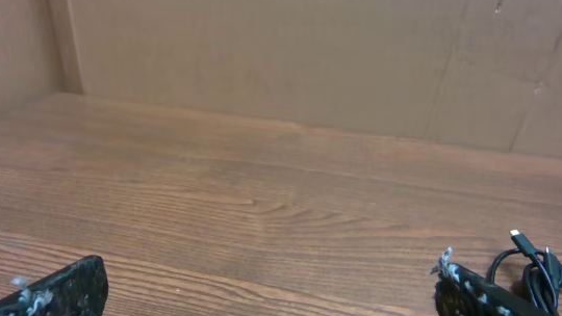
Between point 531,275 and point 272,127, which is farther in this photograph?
point 272,127

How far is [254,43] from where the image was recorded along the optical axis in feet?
1.914

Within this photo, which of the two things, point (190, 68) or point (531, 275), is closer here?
point (531, 275)

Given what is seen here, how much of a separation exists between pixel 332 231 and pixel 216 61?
1.271ft

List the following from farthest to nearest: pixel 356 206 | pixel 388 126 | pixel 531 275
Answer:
1. pixel 388 126
2. pixel 356 206
3. pixel 531 275

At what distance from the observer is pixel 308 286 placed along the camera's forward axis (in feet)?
1.005

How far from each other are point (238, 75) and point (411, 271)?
1.431 feet

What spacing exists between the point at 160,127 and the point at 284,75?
9.20 inches

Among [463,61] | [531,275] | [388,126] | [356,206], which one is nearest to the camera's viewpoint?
[531,275]

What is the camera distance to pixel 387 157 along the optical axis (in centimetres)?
53.9

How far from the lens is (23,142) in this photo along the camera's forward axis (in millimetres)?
497

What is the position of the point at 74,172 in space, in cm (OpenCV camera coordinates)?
(-27.1, 1.8, 43.8)

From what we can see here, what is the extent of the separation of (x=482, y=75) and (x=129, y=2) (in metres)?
0.610

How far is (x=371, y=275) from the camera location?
1.059ft

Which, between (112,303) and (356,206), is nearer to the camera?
(112,303)

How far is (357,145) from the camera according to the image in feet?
1.870

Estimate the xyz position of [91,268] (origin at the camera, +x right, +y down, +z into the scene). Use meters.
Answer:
(-0.049, 0.029, 0.087)

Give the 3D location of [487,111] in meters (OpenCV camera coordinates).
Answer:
(0.348, -0.078, 0.570)

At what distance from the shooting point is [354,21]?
54.1 cm

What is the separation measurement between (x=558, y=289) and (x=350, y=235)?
187mm

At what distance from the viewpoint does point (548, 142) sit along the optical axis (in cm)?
57.7

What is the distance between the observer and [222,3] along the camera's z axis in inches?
22.11

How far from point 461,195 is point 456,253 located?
0.397 ft
